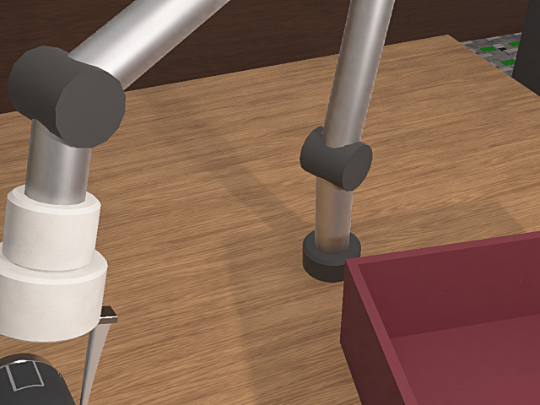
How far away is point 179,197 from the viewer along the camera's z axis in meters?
0.883

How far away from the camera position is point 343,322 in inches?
25.26

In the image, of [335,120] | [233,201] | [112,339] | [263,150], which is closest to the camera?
[335,120]

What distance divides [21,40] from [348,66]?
2267mm

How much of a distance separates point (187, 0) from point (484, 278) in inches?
16.05

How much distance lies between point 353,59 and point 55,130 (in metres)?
0.317

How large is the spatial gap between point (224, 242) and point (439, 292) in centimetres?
28.6

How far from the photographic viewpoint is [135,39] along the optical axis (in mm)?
418

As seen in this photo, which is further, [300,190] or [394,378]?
[300,190]

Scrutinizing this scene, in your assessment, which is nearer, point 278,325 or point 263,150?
point 278,325

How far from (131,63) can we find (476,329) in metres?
0.468

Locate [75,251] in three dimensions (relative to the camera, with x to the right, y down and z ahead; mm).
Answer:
(-132, 33, 427)

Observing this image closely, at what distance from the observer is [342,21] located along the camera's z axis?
9.592 feet

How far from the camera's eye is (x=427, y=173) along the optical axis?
3.001ft

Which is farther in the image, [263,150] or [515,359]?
[263,150]

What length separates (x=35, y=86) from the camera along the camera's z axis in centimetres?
39.7

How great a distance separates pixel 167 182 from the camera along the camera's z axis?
0.911 meters

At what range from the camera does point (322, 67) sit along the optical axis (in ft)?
3.934

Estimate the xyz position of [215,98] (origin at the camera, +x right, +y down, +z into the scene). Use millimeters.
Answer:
(-96, -184, 1110)

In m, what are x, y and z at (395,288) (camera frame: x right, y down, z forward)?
(0.125, 0.086, 0.624)

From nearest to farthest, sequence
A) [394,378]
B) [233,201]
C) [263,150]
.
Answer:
[394,378] < [233,201] < [263,150]

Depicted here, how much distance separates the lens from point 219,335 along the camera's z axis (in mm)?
684

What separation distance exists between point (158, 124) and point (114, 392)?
52.5cm
